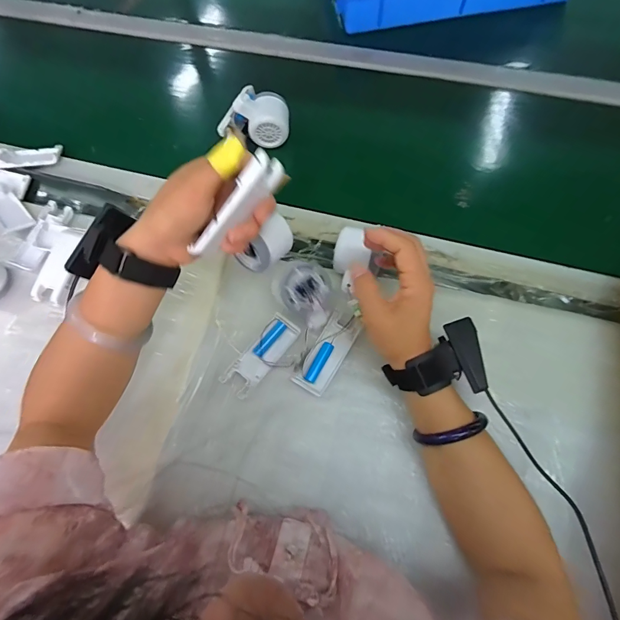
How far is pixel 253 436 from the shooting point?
1.341 feet

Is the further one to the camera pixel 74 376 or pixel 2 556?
pixel 74 376

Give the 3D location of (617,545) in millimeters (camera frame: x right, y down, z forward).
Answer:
(265, 203, 312)

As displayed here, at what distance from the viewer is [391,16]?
0.623m

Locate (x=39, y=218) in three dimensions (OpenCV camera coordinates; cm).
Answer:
(-38.4, -12.9, 51.4)

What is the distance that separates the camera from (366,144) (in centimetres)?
77.3

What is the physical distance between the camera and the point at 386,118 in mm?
742

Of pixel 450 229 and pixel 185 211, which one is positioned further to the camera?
pixel 450 229

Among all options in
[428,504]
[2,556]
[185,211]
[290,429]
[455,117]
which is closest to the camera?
[2,556]

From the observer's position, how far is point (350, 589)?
0.275 m

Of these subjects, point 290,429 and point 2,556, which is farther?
point 290,429

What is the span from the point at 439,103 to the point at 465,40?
0.391 feet

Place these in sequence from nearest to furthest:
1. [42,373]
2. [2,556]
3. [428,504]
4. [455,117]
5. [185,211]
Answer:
[2,556], [185,211], [42,373], [428,504], [455,117]

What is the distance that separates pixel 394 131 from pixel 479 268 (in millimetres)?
431

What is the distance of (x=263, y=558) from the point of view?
30.7 cm

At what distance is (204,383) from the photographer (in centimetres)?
42.9

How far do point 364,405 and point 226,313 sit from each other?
20.1cm

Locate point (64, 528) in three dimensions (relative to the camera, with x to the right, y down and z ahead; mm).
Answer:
(-161, 143, 238)

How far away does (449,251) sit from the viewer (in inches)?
18.63

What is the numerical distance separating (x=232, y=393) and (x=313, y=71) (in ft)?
2.157

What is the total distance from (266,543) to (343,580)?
0.073 metres

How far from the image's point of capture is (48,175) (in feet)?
1.838

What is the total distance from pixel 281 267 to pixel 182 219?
5.71 inches
